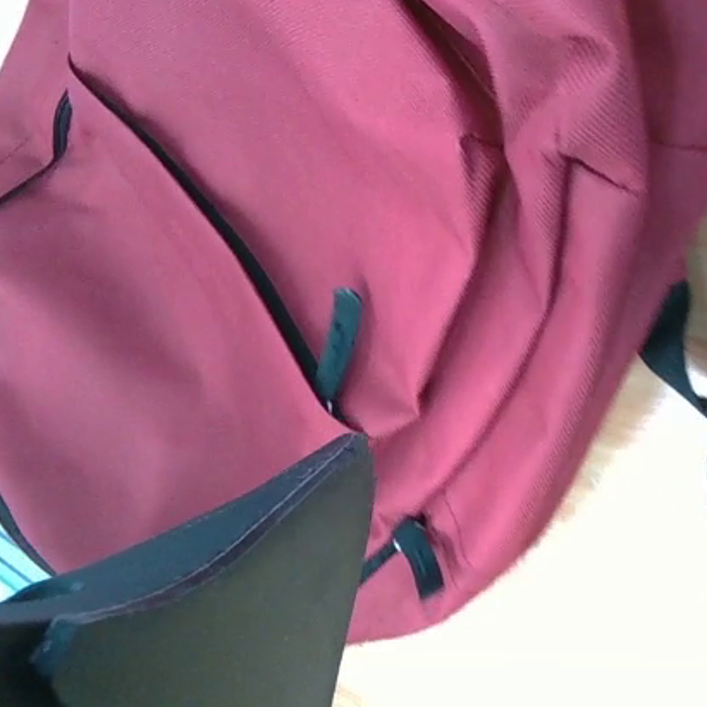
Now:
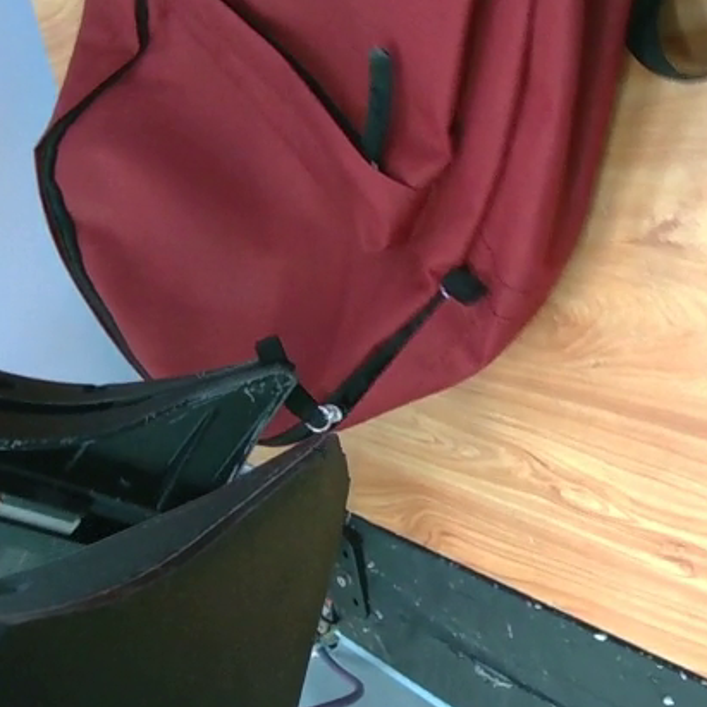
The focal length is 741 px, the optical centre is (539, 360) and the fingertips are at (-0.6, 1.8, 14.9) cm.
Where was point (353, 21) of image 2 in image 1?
[321, 238]
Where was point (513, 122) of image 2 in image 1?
[499, 411]
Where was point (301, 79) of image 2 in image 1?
[251, 282]
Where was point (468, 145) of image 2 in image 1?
[439, 411]
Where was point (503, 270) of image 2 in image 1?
[468, 549]
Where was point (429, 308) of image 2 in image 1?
[379, 558]
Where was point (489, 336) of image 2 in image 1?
[445, 599]
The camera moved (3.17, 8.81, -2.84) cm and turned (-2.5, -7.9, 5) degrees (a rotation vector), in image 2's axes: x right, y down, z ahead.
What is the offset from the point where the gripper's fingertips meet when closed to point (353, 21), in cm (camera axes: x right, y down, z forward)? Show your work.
Same point in image 1: (321, 238)
Lens distortion: small
With the camera's turn undone = (321, 238) rotated by (2.5, 7.9, -5) degrees = (416, 224)
Parallax in y = 224 - 21 = 203 px
Pixels from centre = 224 - 360 = -136 px
Depth = (focal length * move down - pixels from centre * move ahead) / parallax = (741 * 8.81 - (-136) * (-2.84)) / 203 = (6528.21 - 386.24) / 203 = 6141.97 / 203 = 30.3 cm
Right of the camera ≈ -7.6 cm
Down from the camera ≈ -14.0 cm
Offset = (right, down, depth) - fingertips = (-7.6, -14.0, 30.3) - (-0.6, 1.8, 14.9) = (-7.0, -15.8, 15.4) cm
Would the fingertips close on that exact spot? no
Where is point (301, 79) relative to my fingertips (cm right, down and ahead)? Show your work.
Same point in image 1: (251, 282)
Lens distortion: small
With the camera's turn undone = (251, 282) rotated by (2.5, 7.9, -5) degrees = (355, 273)
Parallax in y = 273 - 79 = 194 px
Pixels from centre = 273 - 360 = -87 px
Depth = (focal length * move down - pixels from centre * move ahead) / parallax = (741 * 8.81 - (-87) * (-2.84)) / 194 = (6528.21 - 247.08) / 194 = 6281.13 / 194 = 32.4 cm
Right of the camera = (x - centre x) * depth / focal length = (301 - 539) * 32.4 / 741 = -10.4 cm
Down from the camera = (y - centre y) * depth / focal length = (79 - 360) * 32.4 / 741 = -12.3 cm
Offset = (right, down, depth) - fingertips = (-10.4, -12.3, 32.4) - (-0.6, 1.8, 14.9) = (-9.8, -14.1, 17.5) cm
Would the fingertips close on that exact spot? no
